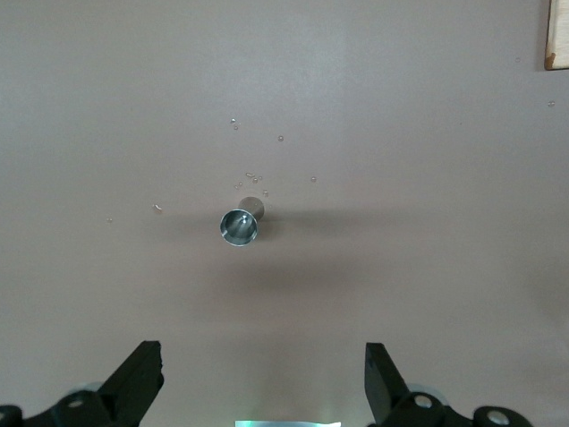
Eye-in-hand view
Q1. Which of these is closer to the viewer: the spot at pixel (381, 358) or the spot at pixel (425, 367)? Reply in plain English.
A1. The nearer one is the spot at pixel (381, 358).

Q2. In this picture, how far from the camera is the spot at pixel (181, 403) in metres? Reply in plain English.
A2. About 0.635 meters.

Q3. What distance separates the spot at pixel (111, 132) from the camera in metres? Reply in plain English.
A3. 0.531 meters or so.

Q4. Can you see whether the spot at pixel (508, 285) or the spot at pixel (135, 389) is farther from the camera? Reply in plain English.
A4. The spot at pixel (508, 285) lies farther out.

Q5. Where along the depth axis is the spot at pixel (109, 38), counting from the camera in metres? Reply in plain English.
A5. Looks like 0.501 meters.

